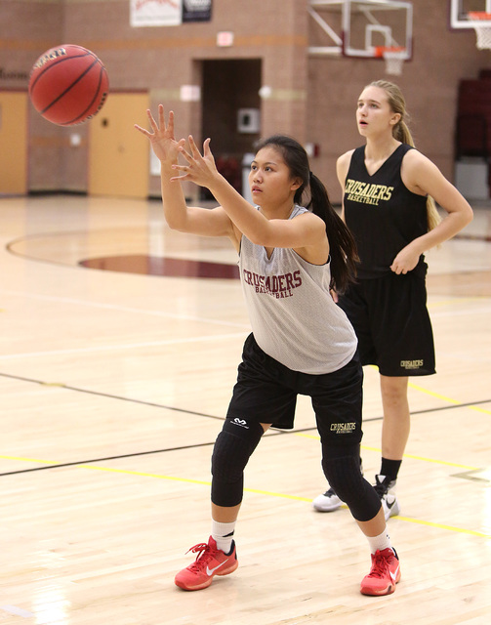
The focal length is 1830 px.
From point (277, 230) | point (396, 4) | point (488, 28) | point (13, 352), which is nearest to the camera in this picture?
point (277, 230)

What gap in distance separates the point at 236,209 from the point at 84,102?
5.24m

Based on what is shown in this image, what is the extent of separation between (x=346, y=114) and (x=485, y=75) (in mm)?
4441

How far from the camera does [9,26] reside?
123 ft

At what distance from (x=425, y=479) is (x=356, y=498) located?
2.15 meters

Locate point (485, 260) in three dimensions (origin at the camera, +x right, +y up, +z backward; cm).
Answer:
(299, 65, -2271)

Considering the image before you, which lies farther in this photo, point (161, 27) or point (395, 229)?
point (161, 27)

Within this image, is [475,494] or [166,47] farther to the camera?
[166,47]

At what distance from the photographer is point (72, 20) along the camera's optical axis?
1522 inches

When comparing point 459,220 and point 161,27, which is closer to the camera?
point 459,220

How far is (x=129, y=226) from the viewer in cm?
2813

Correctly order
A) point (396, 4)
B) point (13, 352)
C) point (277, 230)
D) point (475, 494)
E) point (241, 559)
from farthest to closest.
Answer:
point (396, 4) → point (13, 352) → point (475, 494) → point (241, 559) → point (277, 230)

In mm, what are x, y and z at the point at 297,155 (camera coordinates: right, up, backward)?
(151, 457, -5321)

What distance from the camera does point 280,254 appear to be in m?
5.34

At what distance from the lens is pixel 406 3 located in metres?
34.6

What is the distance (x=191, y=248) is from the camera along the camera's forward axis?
23.9m

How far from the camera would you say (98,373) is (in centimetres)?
1088

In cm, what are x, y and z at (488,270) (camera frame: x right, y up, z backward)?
(279, 49, -2098)

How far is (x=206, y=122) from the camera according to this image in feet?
126

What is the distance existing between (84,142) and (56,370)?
1152 inches

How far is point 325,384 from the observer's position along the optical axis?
217 inches

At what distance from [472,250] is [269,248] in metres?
19.5

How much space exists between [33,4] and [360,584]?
3372 centimetres
